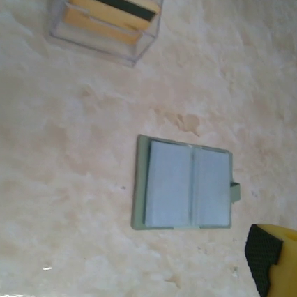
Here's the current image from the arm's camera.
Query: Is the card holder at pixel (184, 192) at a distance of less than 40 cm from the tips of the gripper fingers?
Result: yes
